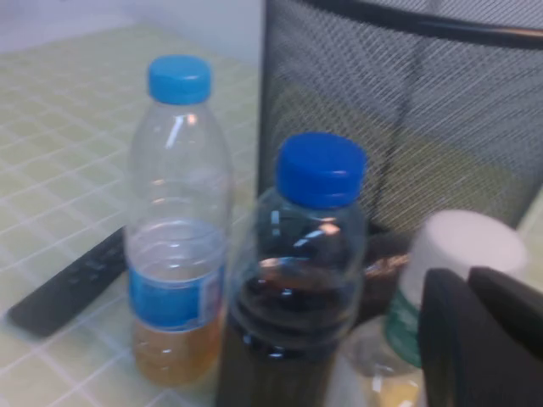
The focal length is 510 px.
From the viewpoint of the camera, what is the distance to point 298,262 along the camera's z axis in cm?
29.4

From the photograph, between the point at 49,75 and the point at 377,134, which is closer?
the point at 377,134

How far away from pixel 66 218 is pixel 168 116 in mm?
340

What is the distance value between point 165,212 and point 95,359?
0.205 metres

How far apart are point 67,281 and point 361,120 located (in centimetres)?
33.9

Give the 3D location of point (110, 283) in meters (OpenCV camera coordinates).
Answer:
(-0.167, 0.073, 0.544)

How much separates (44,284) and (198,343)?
200 mm

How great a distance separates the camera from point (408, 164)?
41.7 cm

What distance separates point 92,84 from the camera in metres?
0.909

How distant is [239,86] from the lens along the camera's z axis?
91.4 centimetres

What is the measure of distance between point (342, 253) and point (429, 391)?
0.615 ft

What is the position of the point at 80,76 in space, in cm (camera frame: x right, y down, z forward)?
(-33.9, -24.7, 92.9)

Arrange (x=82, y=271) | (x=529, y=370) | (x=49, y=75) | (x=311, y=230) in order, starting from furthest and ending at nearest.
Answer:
(x=49, y=75), (x=82, y=271), (x=311, y=230), (x=529, y=370)

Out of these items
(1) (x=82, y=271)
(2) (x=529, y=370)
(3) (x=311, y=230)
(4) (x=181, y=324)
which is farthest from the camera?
(1) (x=82, y=271)

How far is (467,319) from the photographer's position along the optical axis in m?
0.091

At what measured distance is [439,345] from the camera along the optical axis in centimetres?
10.3

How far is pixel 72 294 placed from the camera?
0.522 metres

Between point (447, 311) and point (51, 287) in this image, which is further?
point (51, 287)

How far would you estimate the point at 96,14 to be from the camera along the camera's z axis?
1.020 metres

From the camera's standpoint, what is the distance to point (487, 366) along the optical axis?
7.6cm

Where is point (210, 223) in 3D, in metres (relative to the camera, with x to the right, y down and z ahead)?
(-0.041, 0.006, 0.359)

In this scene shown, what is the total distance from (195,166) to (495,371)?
27.9 centimetres

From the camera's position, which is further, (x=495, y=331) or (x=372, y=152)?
(x=372, y=152)
